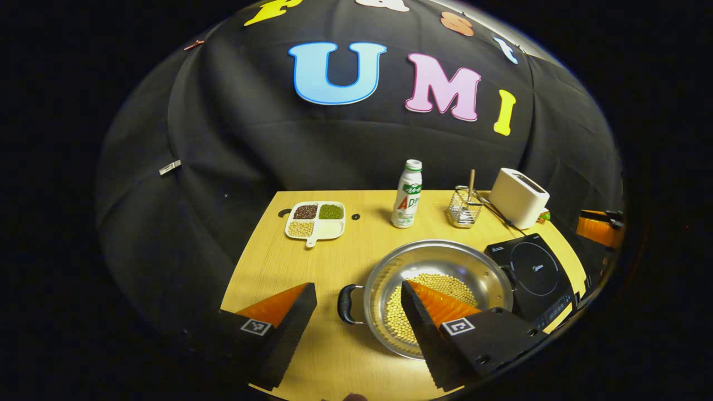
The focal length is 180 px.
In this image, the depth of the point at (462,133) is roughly 62.9 centimetres.
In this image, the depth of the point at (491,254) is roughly 31.3 centimetres.
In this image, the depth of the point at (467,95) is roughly 50.9 centimetres.
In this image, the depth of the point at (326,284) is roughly 32.5 centimetres.
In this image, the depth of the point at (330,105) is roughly 51.3 centimetres.
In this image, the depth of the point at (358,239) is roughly 44.6 centimetres.
